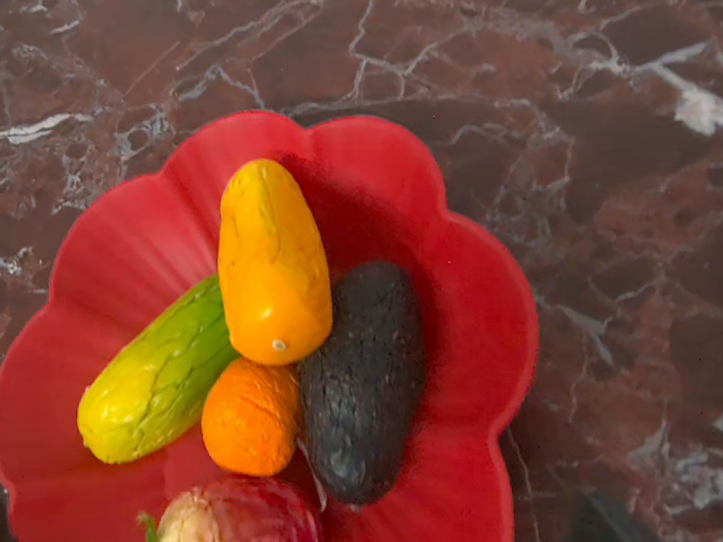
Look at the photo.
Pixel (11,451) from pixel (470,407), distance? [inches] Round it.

Close to 8 in.

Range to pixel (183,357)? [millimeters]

I'd say 279 mm.

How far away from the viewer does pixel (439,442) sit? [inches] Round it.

The depth is 10 in.

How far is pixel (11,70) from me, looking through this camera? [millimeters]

Roughly 485 mm.

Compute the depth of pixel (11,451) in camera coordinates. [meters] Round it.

Close to 0.28 m.

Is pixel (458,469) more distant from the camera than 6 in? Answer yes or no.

Yes.

